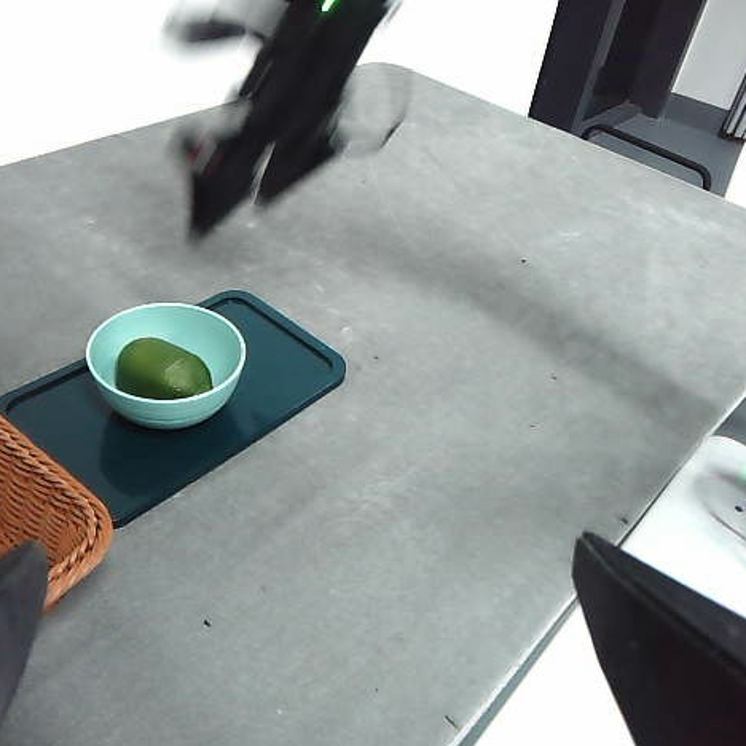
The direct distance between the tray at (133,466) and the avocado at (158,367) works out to 3 in.
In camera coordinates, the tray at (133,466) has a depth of 22 in.
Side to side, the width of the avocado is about 3 in.
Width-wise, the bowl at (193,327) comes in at 5 in.
